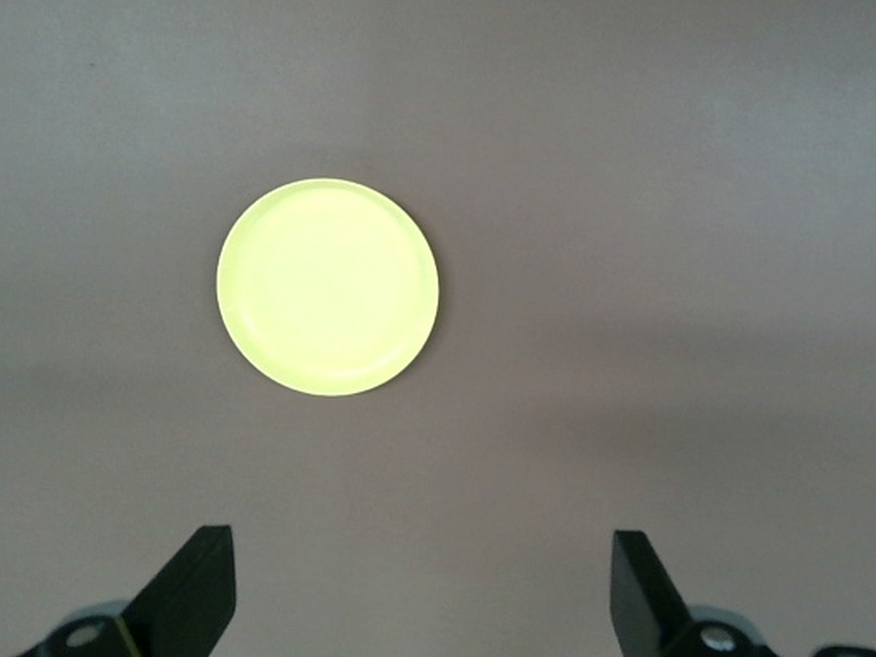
Compute the distance along the gripper's forward axis from the finger tips to the yellow plate at pixel (326, 267). Give it in meters.
Answer: 0.395
Would you say the yellow plate at pixel (326, 267) is left or right of the gripper?
Answer: left
How much should the hand move up or down, in its own frame, to line up with the yellow plate at pixel (326, 267), in meters?
Answer: 0.053 up
